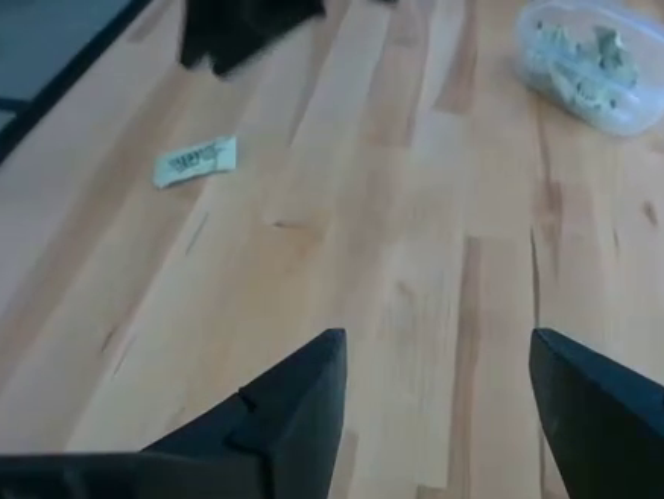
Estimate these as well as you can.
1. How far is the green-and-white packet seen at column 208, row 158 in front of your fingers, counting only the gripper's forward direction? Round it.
25 cm
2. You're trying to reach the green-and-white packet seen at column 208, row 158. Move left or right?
left
